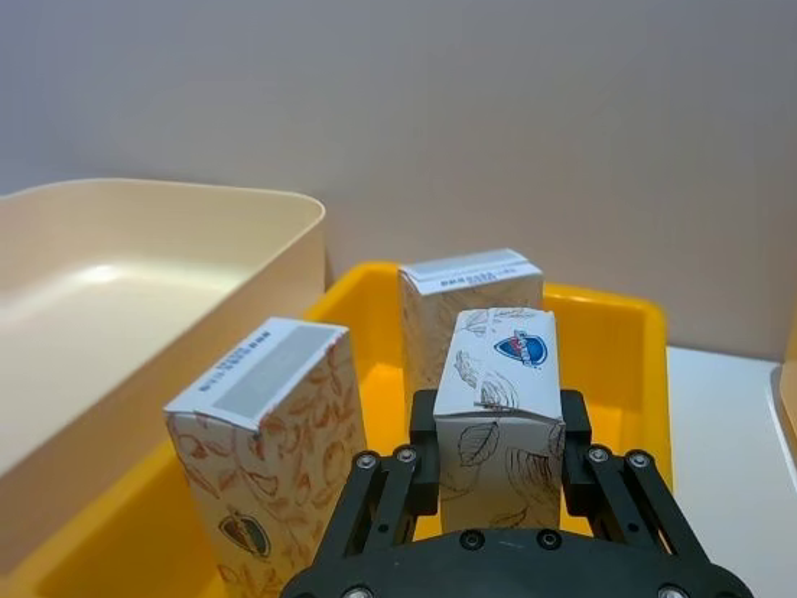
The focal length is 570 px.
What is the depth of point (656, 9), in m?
0.32
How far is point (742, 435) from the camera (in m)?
0.32
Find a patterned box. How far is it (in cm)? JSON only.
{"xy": [267, 436], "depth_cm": 17.0}
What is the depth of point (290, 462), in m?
0.18
